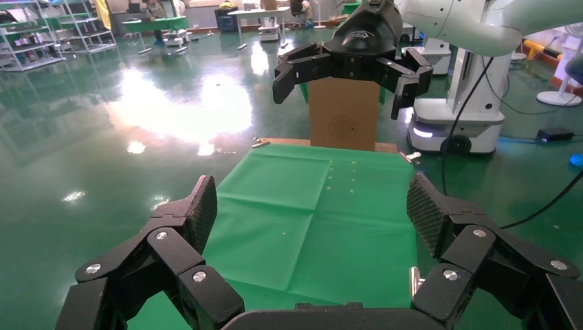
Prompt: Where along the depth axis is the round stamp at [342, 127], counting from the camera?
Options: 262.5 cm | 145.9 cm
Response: 145.9 cm

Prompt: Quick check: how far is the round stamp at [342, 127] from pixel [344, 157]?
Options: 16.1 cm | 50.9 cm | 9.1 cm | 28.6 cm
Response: 50.9 cm

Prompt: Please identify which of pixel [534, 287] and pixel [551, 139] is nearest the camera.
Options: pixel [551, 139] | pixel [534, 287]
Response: pixel [534, 287]

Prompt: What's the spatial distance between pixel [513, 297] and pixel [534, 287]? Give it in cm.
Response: 0.8 cm

